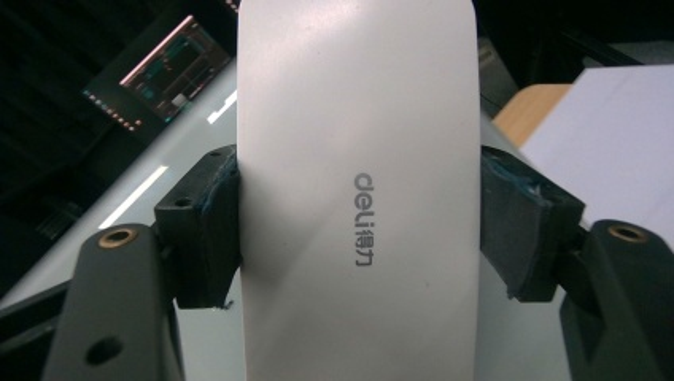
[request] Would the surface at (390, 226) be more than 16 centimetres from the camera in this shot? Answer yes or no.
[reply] No.
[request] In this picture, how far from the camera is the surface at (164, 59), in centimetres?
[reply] About 112.2 centimetres.
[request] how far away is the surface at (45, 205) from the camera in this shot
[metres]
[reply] About 1.265 metres.
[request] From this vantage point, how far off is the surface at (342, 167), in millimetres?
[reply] About 96 millimetres.
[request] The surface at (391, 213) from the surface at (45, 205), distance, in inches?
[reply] About 63.1 inches.
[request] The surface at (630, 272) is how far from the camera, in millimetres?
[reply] About 60 millimetres.
